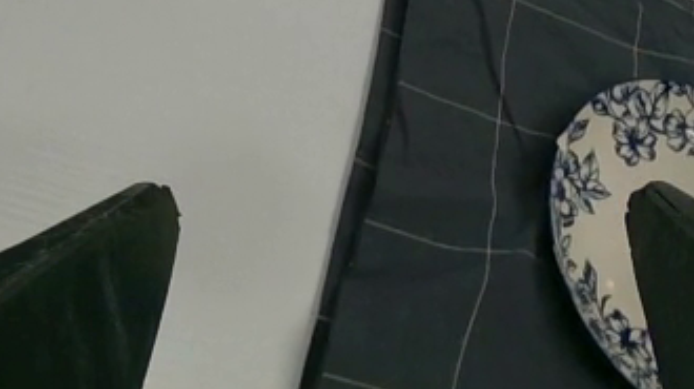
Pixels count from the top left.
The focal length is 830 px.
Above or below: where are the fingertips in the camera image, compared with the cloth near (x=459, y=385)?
above
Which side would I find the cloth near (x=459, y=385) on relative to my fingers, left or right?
right
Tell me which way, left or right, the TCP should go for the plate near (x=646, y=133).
right
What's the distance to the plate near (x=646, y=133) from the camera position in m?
0.528
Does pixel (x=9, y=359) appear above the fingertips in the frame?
no
